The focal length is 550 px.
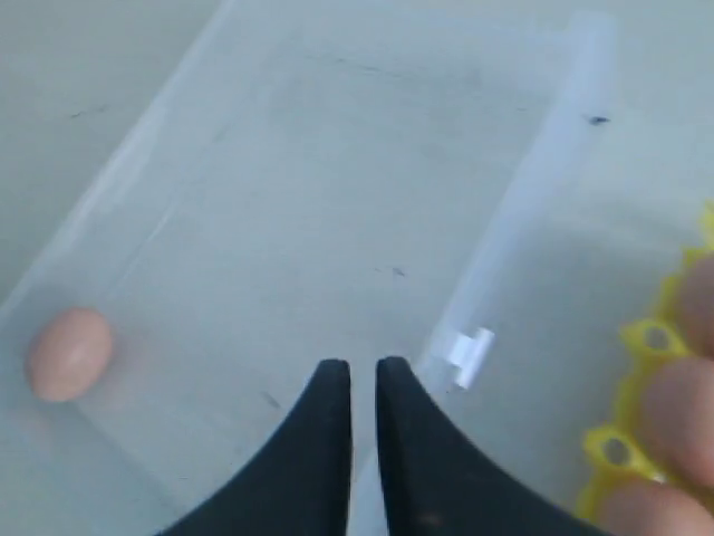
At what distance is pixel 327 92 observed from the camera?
1.275 feet

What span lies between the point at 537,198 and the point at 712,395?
5.76 inches

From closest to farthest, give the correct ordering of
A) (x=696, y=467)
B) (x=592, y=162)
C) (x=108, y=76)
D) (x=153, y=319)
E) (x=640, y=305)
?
(x=696, y=467), (x=640, y=305), (x=592, y=162), (x=153, y=319), (x=108, y=76)

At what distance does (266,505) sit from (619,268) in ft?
0.853

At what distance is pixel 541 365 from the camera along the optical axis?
0.272 meters

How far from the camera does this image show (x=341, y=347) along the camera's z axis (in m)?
0.311

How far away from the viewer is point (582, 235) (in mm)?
293

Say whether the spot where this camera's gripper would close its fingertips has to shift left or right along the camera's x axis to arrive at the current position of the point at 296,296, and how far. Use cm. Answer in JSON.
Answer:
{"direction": "left", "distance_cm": 3.8}

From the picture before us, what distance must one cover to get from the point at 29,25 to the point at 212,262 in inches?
14.26

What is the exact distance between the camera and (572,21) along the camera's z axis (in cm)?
35.3

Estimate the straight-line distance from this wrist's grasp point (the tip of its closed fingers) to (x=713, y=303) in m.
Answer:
0.164

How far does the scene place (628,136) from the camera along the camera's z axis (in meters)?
0.311

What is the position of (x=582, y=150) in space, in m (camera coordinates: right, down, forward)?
(0.129, -0.055, 0.315)

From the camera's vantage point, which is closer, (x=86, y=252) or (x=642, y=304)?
(x=642, y=304)

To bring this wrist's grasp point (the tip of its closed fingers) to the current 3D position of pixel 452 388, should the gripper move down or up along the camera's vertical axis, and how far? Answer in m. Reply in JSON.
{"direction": "down", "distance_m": 0.039}

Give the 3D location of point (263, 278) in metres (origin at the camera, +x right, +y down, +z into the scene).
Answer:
(-0.058, 0.020, 0.345)

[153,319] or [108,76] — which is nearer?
[153,319]

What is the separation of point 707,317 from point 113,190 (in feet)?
1.253

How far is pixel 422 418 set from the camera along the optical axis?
0.293 ft

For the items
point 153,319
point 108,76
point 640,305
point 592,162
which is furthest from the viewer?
point 108,76

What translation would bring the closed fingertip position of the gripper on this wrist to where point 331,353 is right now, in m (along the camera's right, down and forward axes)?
(-0.015, 0.027, 0.192)

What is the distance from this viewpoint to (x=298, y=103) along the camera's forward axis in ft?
1.287

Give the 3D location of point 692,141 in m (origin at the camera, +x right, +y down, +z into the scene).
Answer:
(0.182, -0.057, 0.300)

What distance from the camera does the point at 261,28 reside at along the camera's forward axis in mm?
435

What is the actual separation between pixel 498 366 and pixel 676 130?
165mm

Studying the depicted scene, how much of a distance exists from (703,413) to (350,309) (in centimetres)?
17.9

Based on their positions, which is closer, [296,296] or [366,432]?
[366,432]
